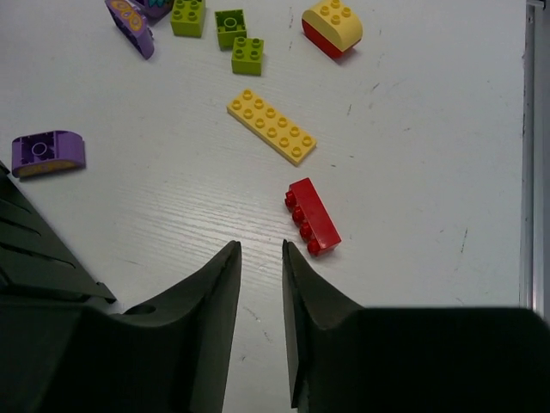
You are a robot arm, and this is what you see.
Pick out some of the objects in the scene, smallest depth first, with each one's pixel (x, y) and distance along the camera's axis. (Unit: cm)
red toy brick: [309, 213]; 28.8 cm
purple toy brick: [43, 152]; 30.7 cm
yellow toy brick: [278, 131]; 33.7 cm
yellow toy brick: [334, 21]; 34.3 cm
purple toy brick: [126, 18]; 34.6 cm
green toy brick: [247, 53]; 35.5 cm
green toy brick: [230, 24]; 37.2 cm
red toy brick: [310, 33]; 37.8 cm

